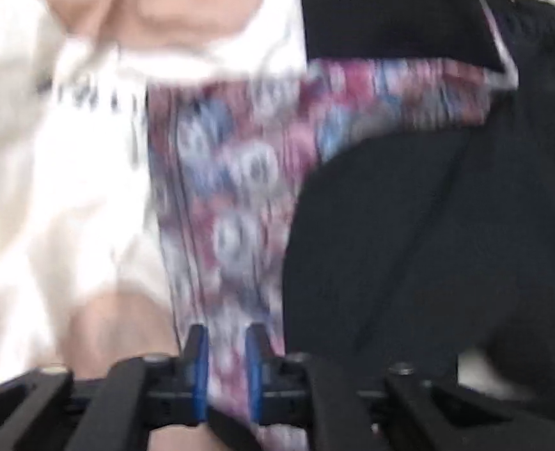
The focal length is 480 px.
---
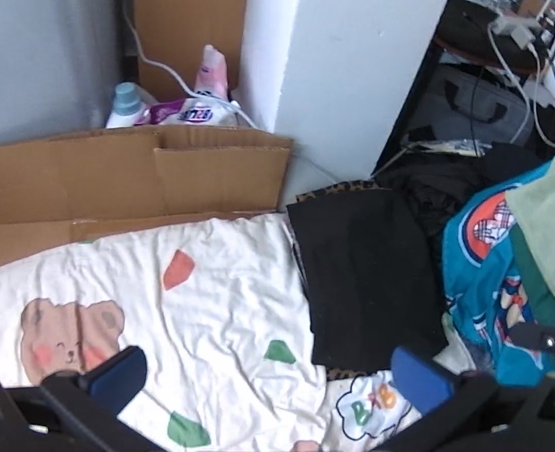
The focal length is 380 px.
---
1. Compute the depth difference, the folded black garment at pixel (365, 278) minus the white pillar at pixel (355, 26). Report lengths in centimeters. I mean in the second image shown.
11.2 centimeters
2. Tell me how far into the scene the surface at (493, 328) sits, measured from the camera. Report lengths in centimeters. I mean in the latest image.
59.8 centimeters
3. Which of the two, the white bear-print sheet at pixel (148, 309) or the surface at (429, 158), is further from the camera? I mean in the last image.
the surface at (429, 158)
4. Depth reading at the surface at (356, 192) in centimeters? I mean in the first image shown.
31.7 centimeters
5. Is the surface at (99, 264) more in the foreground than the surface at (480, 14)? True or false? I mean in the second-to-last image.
true
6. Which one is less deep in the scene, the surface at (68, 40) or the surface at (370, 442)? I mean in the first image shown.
the surface at (370, 442)
